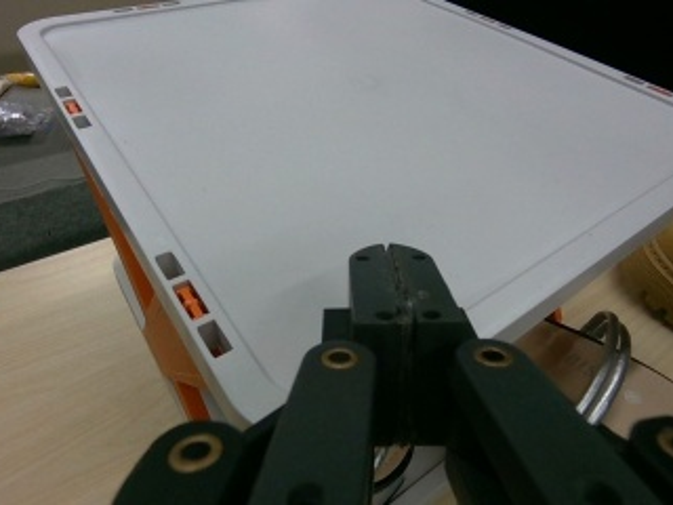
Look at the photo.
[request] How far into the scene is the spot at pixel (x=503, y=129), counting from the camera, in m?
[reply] 0.182 m
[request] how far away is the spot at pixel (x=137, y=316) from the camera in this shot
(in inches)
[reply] 12.0 in
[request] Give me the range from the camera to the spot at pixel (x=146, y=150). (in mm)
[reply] 154 mm
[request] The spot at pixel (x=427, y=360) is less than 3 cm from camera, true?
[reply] no
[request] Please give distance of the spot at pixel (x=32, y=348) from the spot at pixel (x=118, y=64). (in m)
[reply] 0.194 m
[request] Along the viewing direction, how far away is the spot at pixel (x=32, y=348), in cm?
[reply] 29.1 cm
